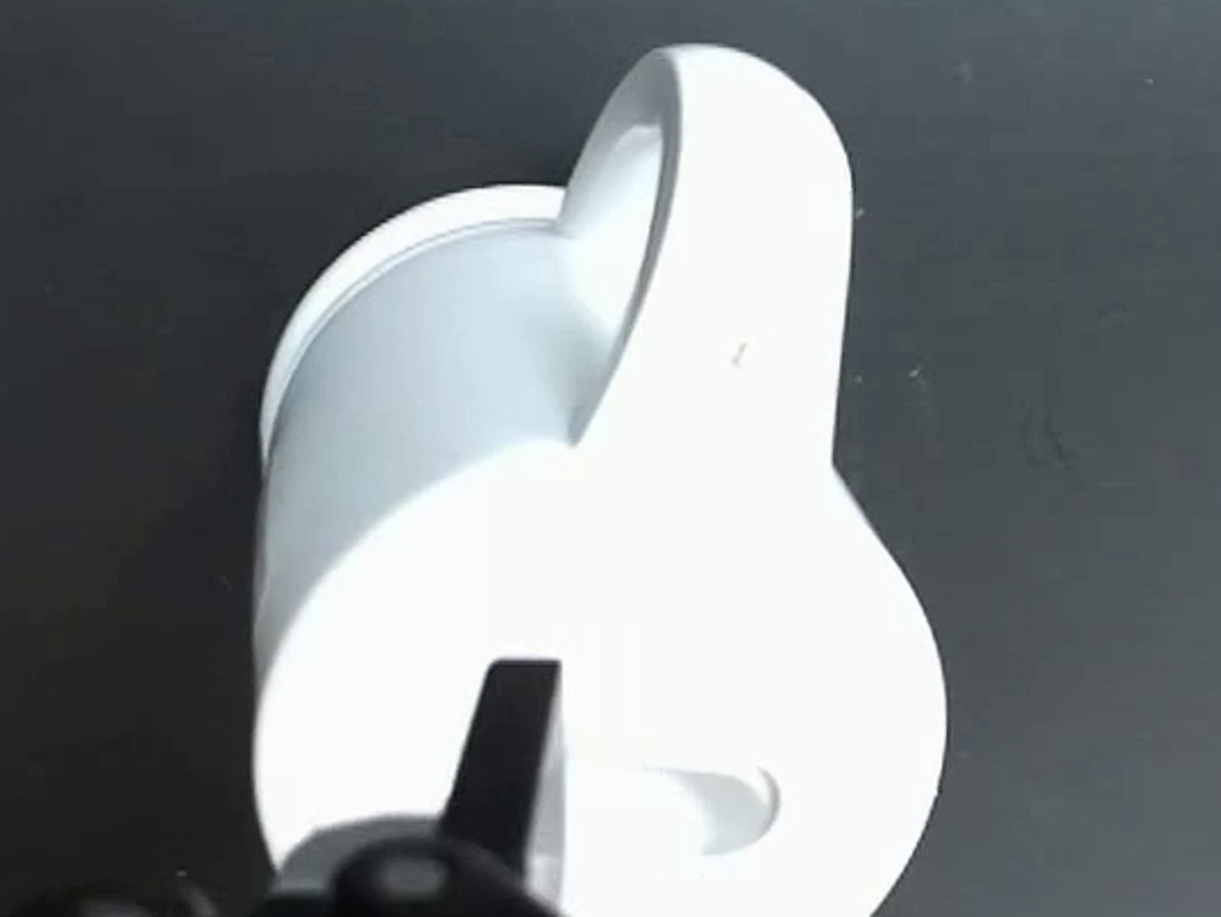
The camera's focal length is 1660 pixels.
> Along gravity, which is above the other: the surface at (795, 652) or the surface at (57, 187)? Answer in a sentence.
Of the surface at (795, 652) and the surface at (57, 187), the surface at (795, 652) is higher.
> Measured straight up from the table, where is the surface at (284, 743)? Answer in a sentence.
Measured up from the table, the surface at (284, 743) is at 171 mm.
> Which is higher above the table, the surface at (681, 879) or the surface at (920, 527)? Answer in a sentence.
The one that's higher is the surface at (681, 879).
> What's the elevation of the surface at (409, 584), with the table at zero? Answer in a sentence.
Measured up from the table, the surface at (409, 584) is at 166 mm.
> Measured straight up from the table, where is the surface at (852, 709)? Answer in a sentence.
Relative to the table, the height of the surface at (852, 709) is 180 mm.
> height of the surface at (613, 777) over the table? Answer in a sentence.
Measured up from the table, the surface at (613, 777) is at 182 mm.
